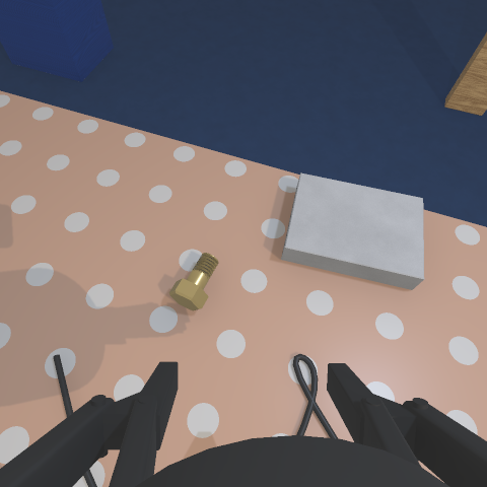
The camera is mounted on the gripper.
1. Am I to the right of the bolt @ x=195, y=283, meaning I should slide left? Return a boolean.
true
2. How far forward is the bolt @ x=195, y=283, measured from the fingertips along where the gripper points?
12.3 cm
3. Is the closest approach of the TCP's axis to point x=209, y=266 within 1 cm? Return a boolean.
false
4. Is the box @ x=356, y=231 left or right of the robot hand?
right
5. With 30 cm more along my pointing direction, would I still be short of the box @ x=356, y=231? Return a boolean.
false
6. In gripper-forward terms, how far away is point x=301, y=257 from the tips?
14.8 cm
